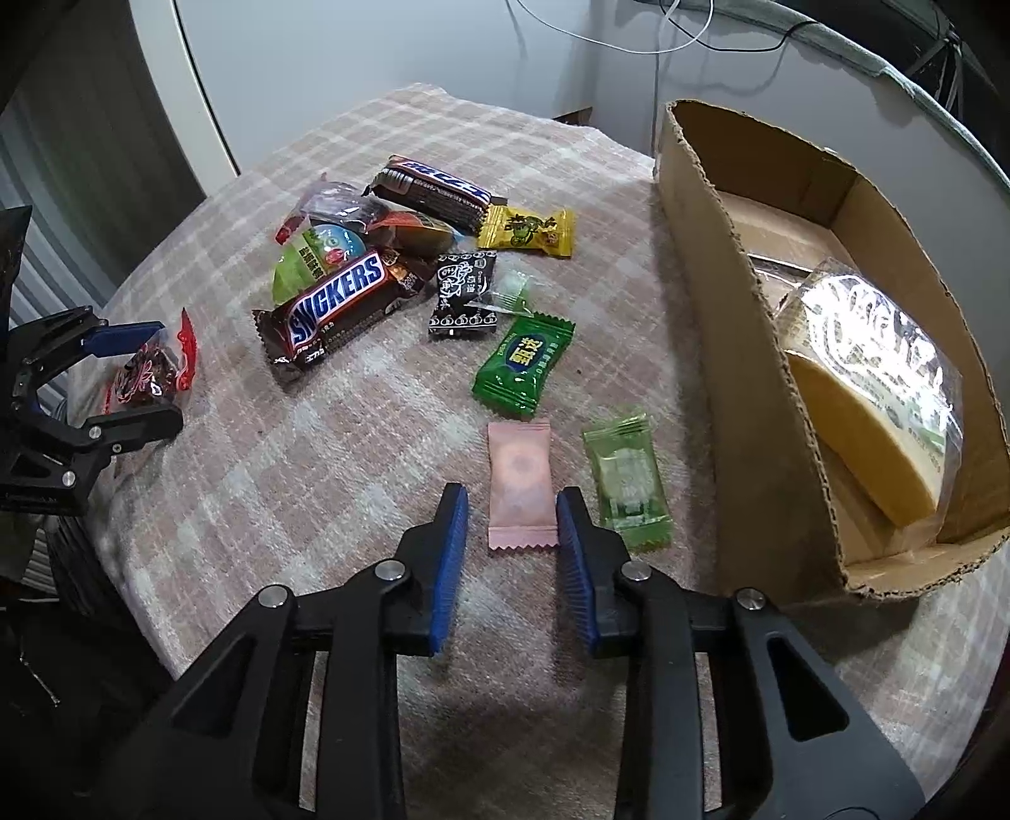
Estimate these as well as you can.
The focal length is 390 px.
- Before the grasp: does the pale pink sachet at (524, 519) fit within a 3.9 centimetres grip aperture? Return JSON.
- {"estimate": true}
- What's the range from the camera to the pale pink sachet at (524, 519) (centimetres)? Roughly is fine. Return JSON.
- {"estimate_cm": 12}
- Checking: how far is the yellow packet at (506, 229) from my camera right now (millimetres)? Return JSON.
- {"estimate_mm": 182}
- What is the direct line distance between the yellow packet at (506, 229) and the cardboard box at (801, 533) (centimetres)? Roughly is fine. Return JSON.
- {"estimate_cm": 18}
